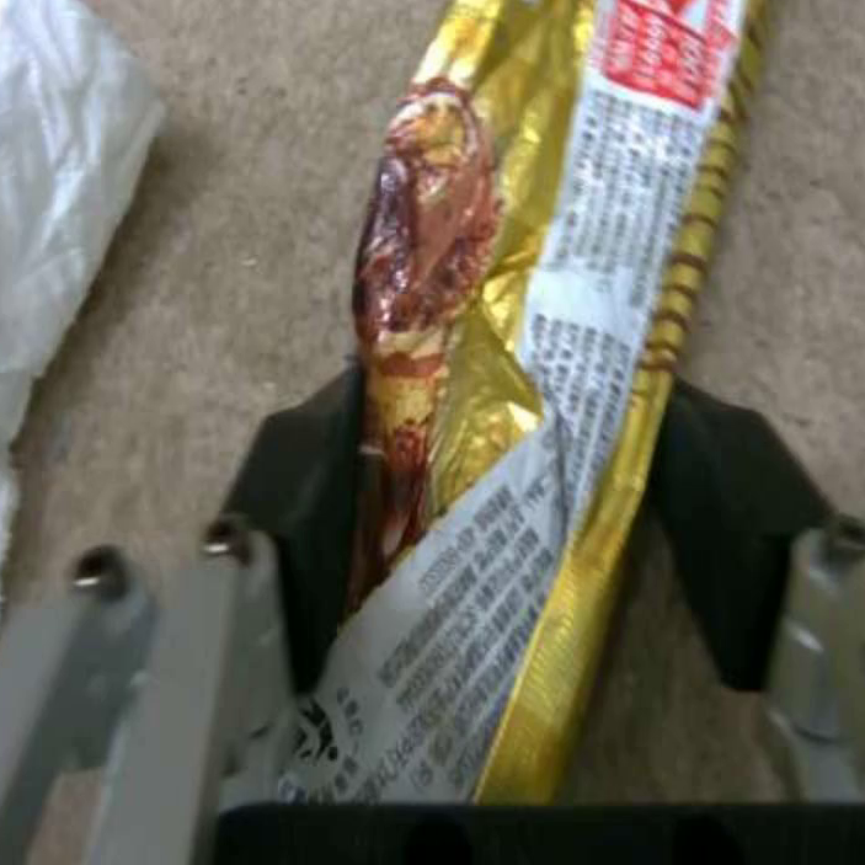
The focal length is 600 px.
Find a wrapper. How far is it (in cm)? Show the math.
Pixel: (518, 350)
Endpoints: (358, 344), (661, 422)
Size in the image = √((661 − 358)² + (422 − 344)²) = 313 px
Actual size ≈ 6.2 cm
Distance from the camera = focal length × actual size ÷ size in the image = 600 × 6.2 ÷ 313 = 11.9 cm
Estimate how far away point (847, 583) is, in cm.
7.6
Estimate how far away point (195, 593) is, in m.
0.073
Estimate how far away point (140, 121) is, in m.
0.151
